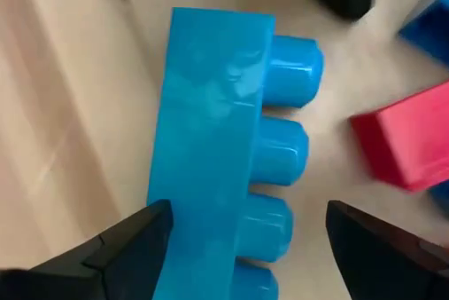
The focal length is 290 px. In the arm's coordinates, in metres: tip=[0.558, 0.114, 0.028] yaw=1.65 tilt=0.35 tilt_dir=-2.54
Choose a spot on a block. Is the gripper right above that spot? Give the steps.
Block: at (219, 152)
Going straight down, the gripper lands at: (248, 209)
Error right in the picture ~ -0.011 m
Error up in the picture ~ 0.022 m
Picture right, in the arm's axes = (cos(yaw), sin(yaw)) = (cos(1.65), sin(1.65)) = (-0.079, 0.997)
Picture up, in the arm's axes = (-sin(yaw), cos(yaw)) = (-0.997, -0.079)
Move = error right * picture right + error up * picture up = -0.011 * (-0.079, 0.997) + 0.022 * (-0.997, -0.079) = (-0.021, -0.013) m
Goal = tip + move = (0.558, 0.114) + (-0.021, -0.013) = (0.537, 0.101) m
Length of the move = sqrt((-0.021)**2 + (-0.013)**2) = 0.025 m
Lined up (within 0.02 m)? 0.025 >= 0.02, so no
